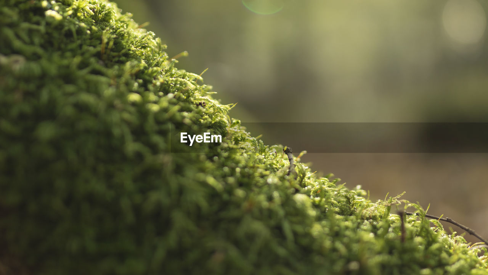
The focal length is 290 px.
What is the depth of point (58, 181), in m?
0.093
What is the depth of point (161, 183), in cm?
9.7
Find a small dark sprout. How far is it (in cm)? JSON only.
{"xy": [289, 159], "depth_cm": 14.2}
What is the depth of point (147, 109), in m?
0.111
